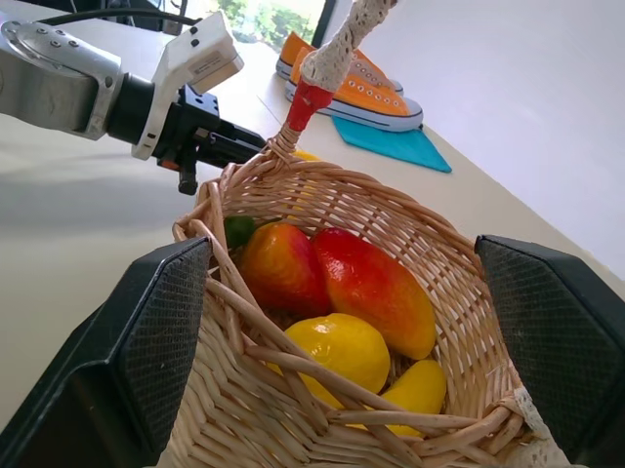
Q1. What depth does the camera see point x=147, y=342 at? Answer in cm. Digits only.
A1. 6.4

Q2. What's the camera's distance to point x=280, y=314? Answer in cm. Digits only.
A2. 24.8

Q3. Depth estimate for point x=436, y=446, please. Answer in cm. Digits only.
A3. 12.5

